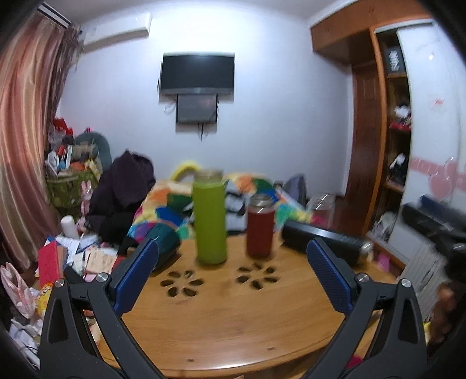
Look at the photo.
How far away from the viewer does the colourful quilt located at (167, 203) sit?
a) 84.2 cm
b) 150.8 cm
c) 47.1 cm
a)
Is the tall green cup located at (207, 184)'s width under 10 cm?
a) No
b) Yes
b)
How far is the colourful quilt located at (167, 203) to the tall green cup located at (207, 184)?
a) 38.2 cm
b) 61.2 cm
b)
